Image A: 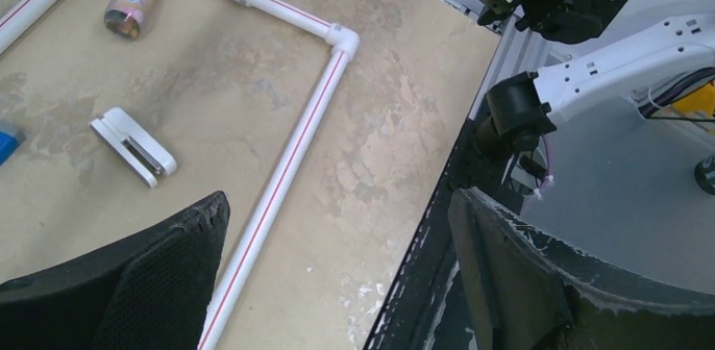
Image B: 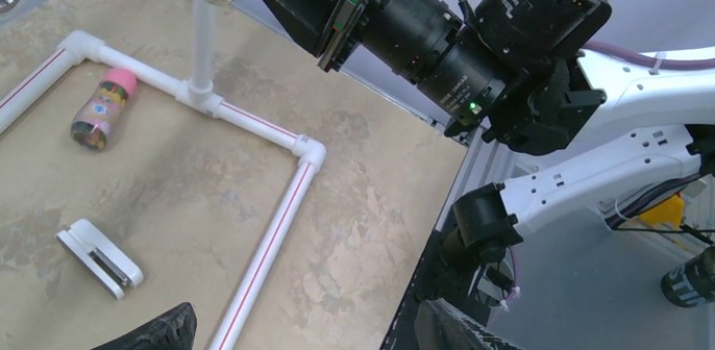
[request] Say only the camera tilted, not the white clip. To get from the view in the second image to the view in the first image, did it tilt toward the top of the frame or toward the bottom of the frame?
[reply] toward the bottom of the frame
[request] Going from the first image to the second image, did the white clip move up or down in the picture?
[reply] down
